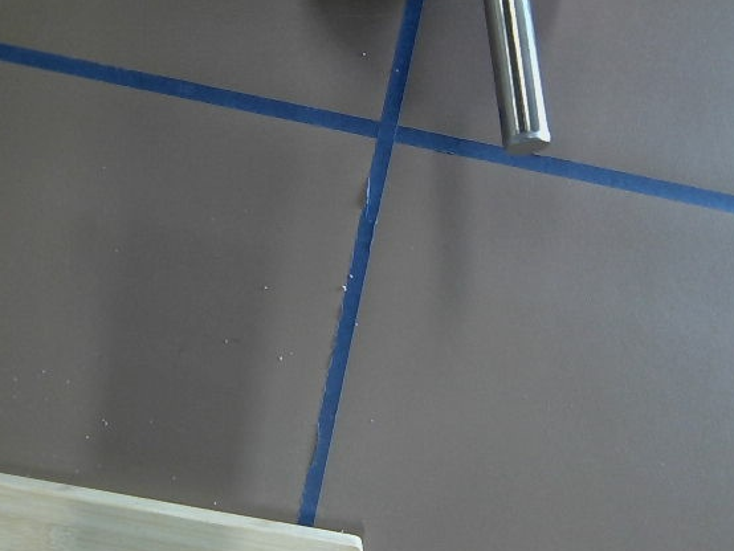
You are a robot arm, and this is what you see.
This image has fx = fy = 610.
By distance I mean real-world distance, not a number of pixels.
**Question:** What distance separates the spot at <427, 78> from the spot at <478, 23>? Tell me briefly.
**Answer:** Just about 45mm.

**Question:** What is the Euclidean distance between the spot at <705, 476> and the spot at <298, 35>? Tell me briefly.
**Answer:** It's about 358mm.

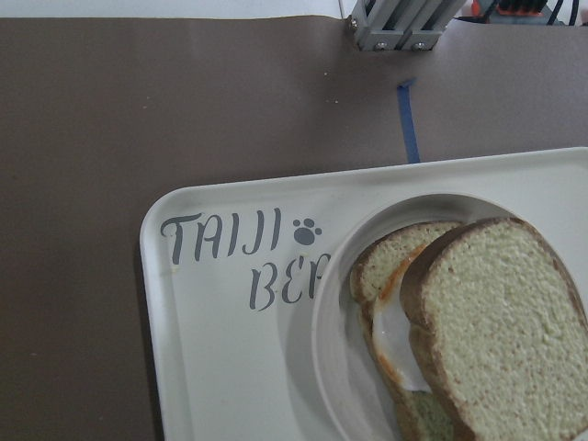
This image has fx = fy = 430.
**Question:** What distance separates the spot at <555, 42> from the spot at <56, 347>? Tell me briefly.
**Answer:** Just about 466mm.

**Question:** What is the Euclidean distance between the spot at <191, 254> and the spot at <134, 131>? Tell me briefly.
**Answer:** It's about 93mm.

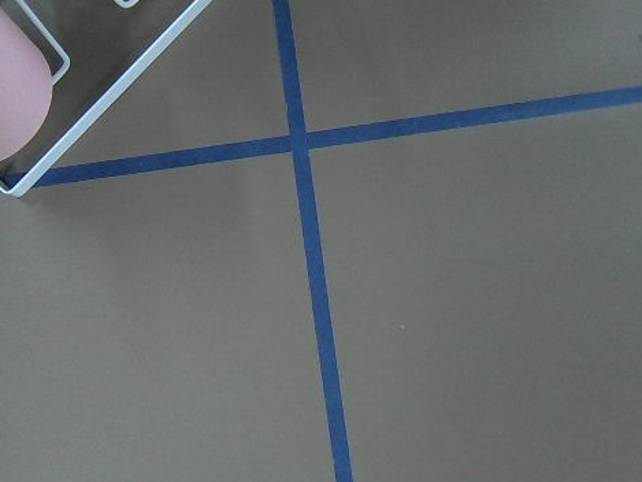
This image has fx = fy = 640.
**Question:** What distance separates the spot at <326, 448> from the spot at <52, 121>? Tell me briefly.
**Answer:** Just about 250mm.

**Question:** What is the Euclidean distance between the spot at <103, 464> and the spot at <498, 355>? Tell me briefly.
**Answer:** It's about 238mm.

